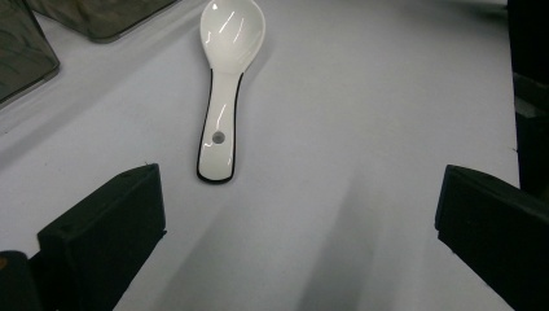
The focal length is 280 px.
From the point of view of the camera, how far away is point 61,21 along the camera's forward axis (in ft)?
0.584

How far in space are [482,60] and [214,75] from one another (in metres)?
0.225

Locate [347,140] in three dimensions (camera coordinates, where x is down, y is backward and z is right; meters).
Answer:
(-0.009, -0.161, 0.042)

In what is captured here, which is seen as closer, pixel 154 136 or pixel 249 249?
pixel 249 249

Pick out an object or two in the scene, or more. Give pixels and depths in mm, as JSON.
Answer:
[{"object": "white spoon", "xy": [223, 83], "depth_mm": 154}]

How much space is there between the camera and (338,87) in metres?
0.187

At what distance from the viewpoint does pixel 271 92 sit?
17.4 cm

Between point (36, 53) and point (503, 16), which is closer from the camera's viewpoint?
point (36, 53)

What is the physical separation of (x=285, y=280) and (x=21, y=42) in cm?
16.6

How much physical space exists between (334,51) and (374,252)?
14.9 centimetres

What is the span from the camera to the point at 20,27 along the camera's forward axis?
0.432ft

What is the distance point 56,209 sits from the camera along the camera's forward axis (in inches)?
4.53

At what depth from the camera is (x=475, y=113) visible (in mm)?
193

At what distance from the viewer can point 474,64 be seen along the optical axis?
0.229 m

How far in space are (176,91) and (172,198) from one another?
2.73 inches

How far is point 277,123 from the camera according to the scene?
0.527 ft

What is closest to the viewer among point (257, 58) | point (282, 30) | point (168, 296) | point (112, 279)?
point (112, 279)

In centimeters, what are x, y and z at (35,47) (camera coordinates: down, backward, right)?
(-5.5, -14.1, -12.1)
